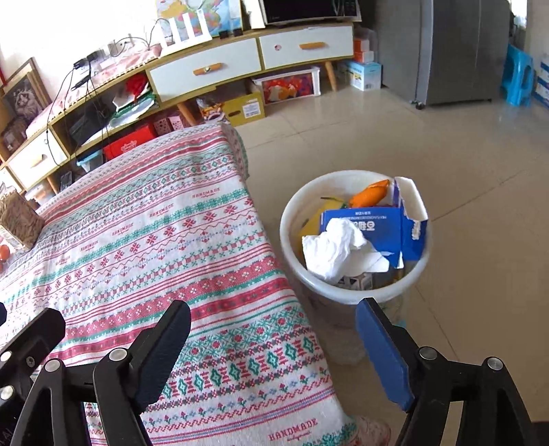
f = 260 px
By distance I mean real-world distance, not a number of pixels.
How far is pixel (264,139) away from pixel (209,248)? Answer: Around 81.0 centimeters, point to point.
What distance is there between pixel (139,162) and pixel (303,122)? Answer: roughly 79.3 centimeters
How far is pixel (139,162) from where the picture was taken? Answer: Depth: 44.6 centimeters.
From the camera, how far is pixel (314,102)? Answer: It's 115.6 centimeters away.
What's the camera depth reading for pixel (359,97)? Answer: I'd say 115.1 centimeters.
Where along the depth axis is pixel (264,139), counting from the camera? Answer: 99.8 centimeters, roughly.
